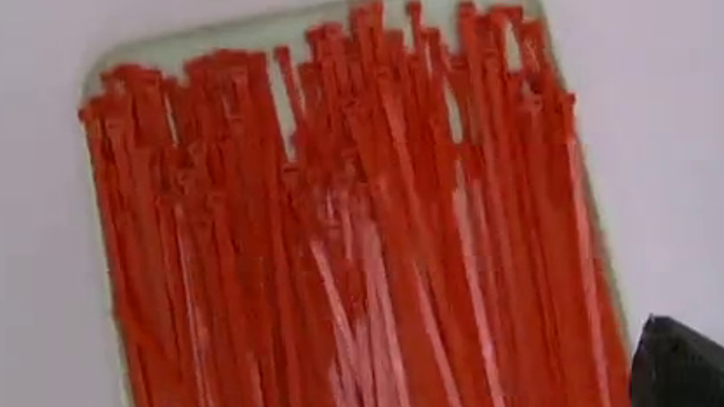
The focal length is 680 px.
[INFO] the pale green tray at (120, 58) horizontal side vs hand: left
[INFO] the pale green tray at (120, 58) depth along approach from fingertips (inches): 11.4
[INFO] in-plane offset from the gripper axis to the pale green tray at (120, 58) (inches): 4.0 left, 2.8 down
